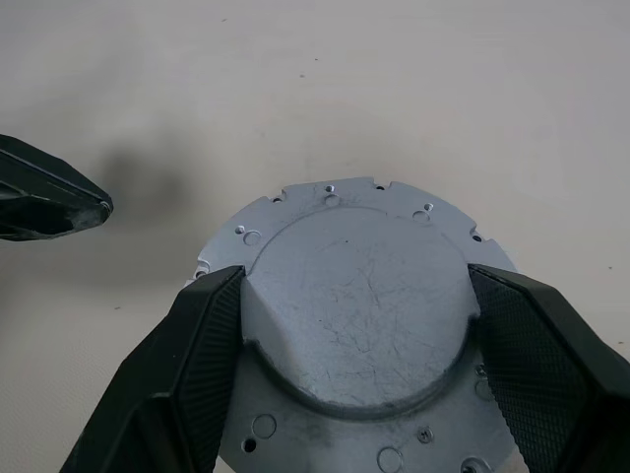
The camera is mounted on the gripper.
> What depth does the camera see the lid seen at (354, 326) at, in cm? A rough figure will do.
About 9 cm
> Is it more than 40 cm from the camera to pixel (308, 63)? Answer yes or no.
No
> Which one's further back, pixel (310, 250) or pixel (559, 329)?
Pixel (310, 250)
